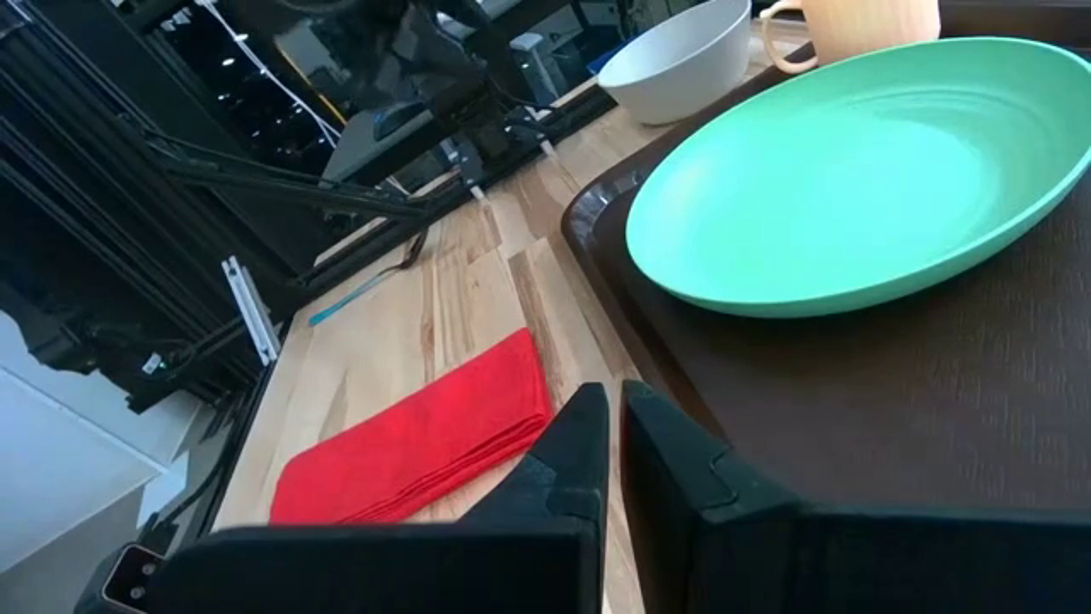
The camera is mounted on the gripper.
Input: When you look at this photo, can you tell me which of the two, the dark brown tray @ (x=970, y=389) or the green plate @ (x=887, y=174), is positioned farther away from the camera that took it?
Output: The green plate
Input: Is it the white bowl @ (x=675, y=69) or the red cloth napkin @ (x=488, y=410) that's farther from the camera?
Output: The white bowl
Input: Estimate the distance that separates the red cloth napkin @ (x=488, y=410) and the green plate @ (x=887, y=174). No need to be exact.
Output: 29 cm
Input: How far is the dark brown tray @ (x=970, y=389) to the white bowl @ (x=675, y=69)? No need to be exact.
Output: 40 cm
